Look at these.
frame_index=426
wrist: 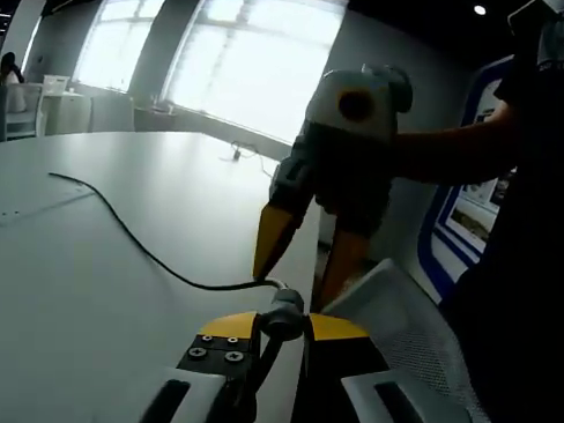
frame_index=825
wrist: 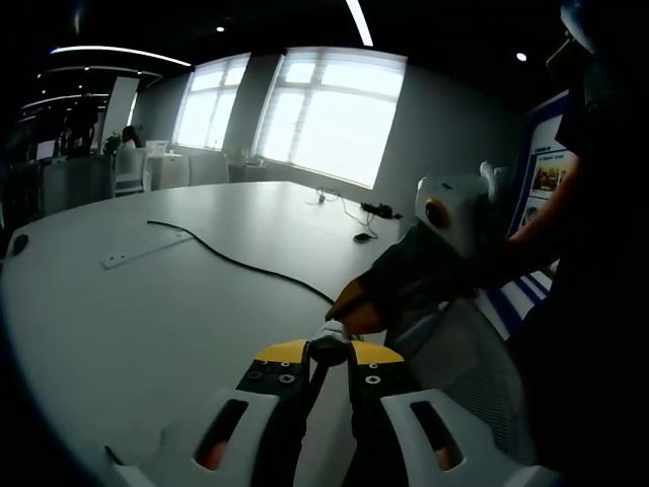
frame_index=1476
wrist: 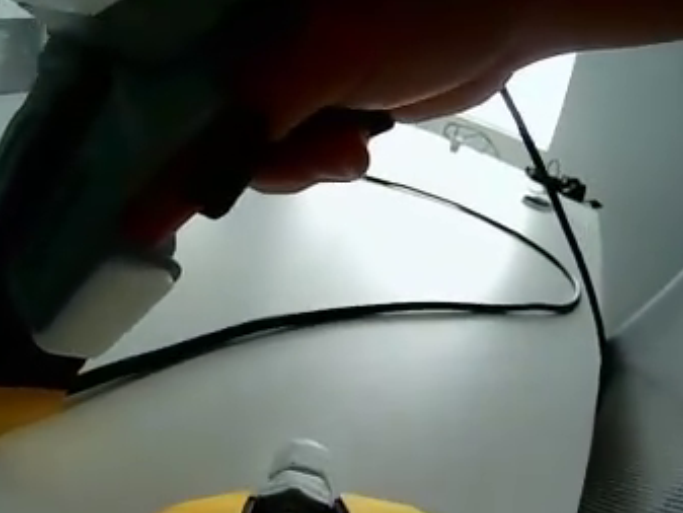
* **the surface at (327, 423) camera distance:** 16 centimetres
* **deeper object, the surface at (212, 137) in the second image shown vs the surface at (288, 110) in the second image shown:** The surface at (212, 137) in the second image shown
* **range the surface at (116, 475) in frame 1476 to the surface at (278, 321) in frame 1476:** 11 centimetres
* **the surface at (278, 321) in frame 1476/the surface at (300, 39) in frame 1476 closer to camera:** The surface at (300, 39) in frame 1476
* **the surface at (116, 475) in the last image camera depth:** 11 centimetres
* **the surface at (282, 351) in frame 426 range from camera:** 32 centimetres
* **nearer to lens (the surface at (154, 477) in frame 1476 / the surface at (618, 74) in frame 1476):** The surface at (154, 477) in frame 1476
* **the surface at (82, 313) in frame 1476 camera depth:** 8 centimetres
